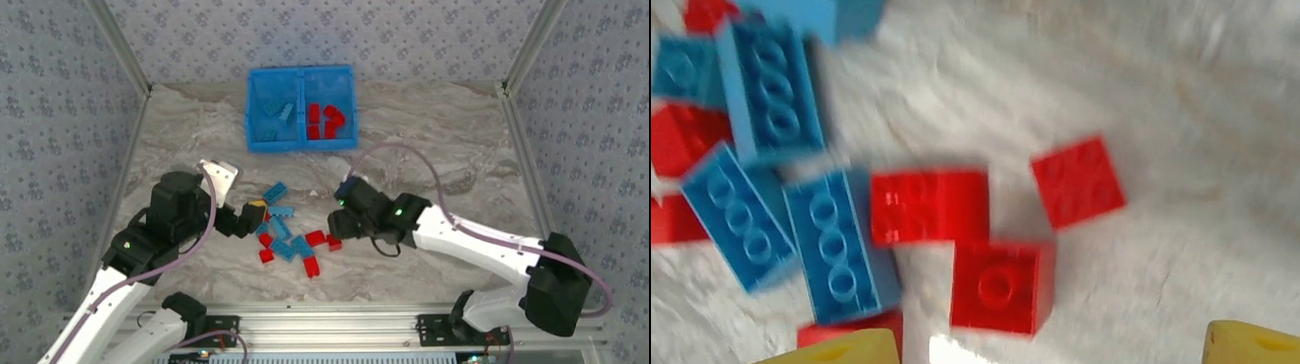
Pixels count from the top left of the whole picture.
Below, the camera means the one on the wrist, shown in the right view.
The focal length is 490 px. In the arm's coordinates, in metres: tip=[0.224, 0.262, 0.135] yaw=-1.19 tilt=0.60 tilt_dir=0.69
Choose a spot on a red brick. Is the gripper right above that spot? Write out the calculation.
Red brick: pixel (999, 289)
Where the gripper would land: (1106, 280)
Offset right in the image: about -0.035 m
Offset up in the image: about 0.001 m
Image right, in the arm's axes = (cos(yaw), sin(yaw)) = (cos(-1.19), sin(-1.19)) = (0.372, -0.928)
Image up, in the arm's axes = (-sin(yaw), cos(yaw)) = (0.928, 0.372)
Move = offset right * image right + offset up * image up = -0.035 * (0.372, -0.928) + 0.001 * (0.928, 0.372) = (-0.012, 0.033) m
New position = tip + move = (0.224, 0.262) + (-0.012, 0.033) = (0.212, 0.295) m
Distance to move = sqrt((-0.012)^2 + 0.033^2) = 0.035 m
Lined up (within 0.02 m)? 0.035 >= 0.02, so no
